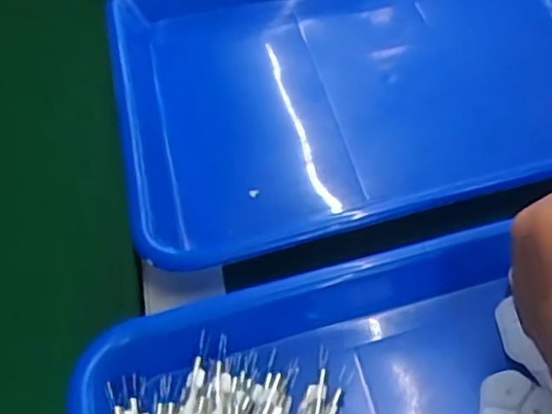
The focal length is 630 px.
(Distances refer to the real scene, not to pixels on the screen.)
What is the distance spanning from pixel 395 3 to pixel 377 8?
0.048 feet

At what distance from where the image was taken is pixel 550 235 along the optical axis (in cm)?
19.2

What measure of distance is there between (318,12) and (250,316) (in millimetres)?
269

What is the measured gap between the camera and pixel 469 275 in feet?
1.02

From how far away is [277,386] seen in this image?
286mm

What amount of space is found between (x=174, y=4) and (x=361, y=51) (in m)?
0.13

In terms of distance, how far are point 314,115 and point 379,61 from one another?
0.07 m

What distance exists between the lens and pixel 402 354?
312mm

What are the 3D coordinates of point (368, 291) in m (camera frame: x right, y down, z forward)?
(0.047, 0.042, 0.306)

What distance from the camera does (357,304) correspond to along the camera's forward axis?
30.8 centimetres

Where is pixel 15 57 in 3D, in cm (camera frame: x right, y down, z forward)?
(-30.6, -18.1, 86.6)

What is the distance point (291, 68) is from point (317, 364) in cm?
21.8

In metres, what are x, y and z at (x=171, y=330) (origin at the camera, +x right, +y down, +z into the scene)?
(-0.045, 0.056, 0.298)

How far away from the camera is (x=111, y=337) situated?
29.6 cm

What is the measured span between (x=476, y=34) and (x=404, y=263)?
0.24 meters

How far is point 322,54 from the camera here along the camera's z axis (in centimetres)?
44.8

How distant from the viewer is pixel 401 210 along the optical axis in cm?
32.2

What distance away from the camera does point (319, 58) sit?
1.458 feet
